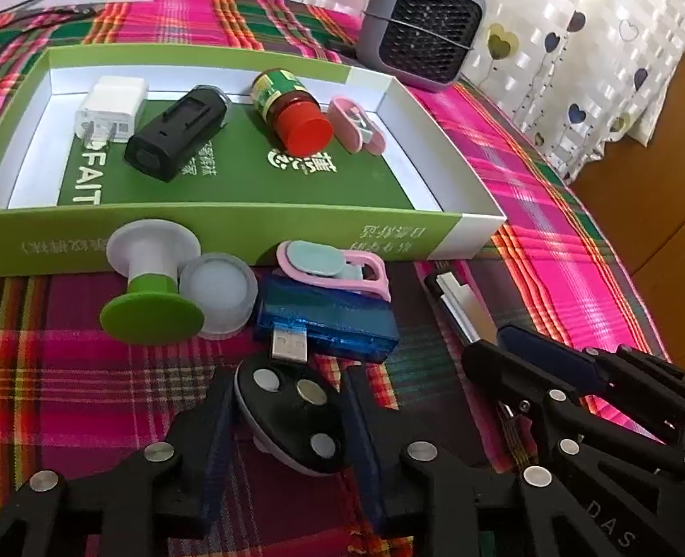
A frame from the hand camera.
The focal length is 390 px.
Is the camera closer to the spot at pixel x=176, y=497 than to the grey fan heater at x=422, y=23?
Yes

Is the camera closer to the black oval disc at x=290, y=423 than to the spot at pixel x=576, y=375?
Yes

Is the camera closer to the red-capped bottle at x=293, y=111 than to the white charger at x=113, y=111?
No

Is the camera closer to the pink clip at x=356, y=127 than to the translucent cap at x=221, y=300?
No

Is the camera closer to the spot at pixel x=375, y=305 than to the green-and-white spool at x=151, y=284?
No

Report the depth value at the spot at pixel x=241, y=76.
219 mm

